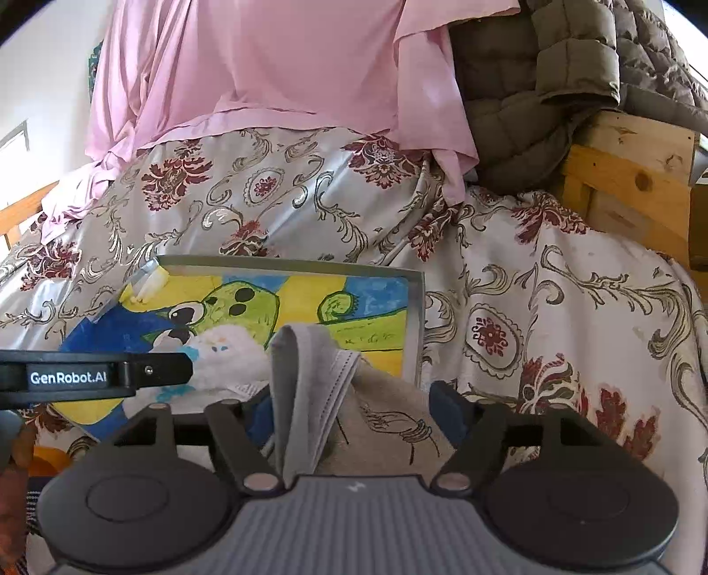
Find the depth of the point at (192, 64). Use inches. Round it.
24 in.

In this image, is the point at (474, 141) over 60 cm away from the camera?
No.

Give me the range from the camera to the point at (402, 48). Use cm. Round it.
44 cm.

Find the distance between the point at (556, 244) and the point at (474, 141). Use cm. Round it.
30 cm.

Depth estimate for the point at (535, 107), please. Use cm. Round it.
37 cm.

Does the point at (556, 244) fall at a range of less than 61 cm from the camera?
Yes.

